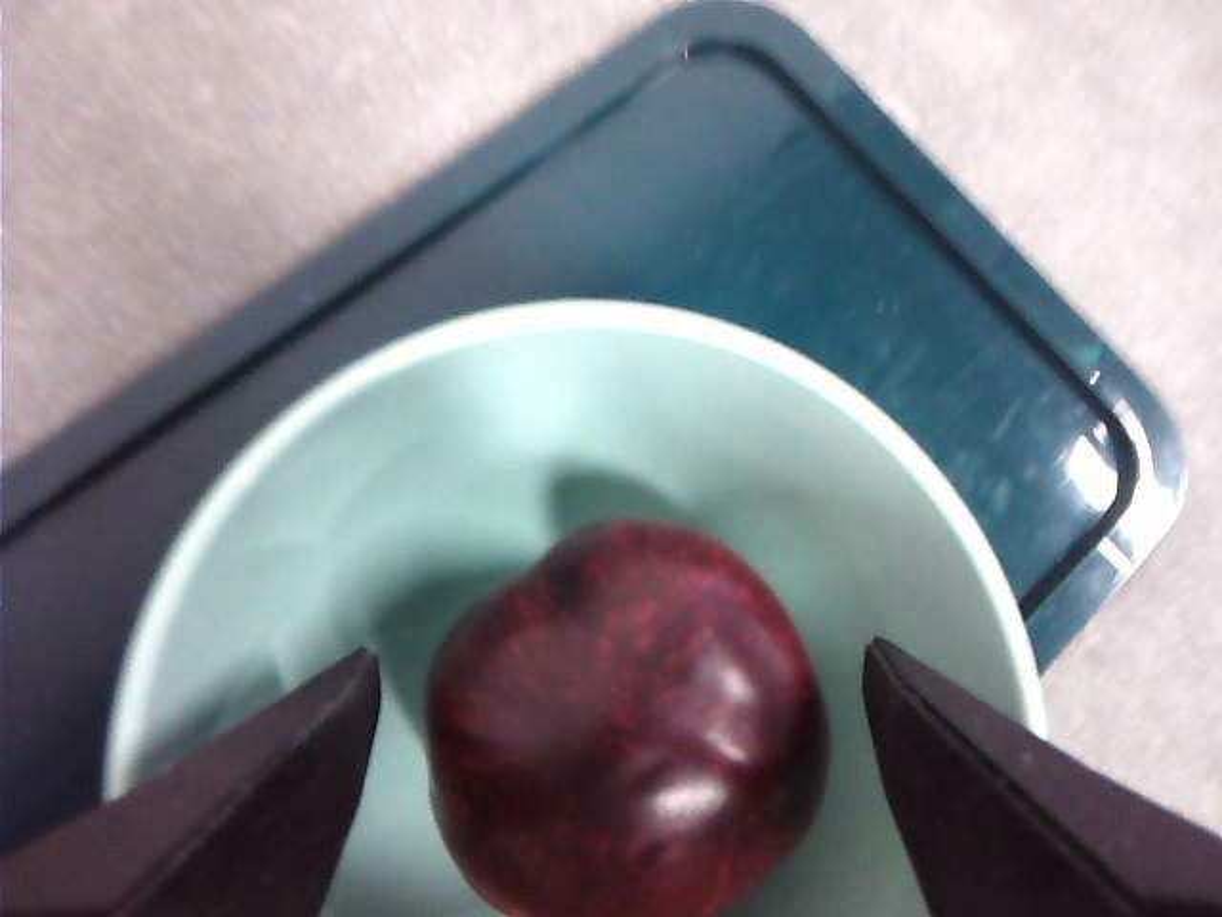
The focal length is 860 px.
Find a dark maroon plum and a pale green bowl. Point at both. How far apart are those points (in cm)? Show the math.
Dark maroon plum: pixel (627, 719), depth ≈ 11.2 cm
Pale green bowl: pixel (896, 518), depth ≈ 13.1 cm
Gap in the image plane ≈ 4.7 cm
Depth gap = 13.1 − 11.2 = 1.9 cm
Straight-line distance = √(gap in the image plane² + depth gap²) = √(4.7² + 1.9²) = 5.1 cm
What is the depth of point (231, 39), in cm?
19.3
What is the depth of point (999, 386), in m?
0.197
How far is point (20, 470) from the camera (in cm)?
16.1
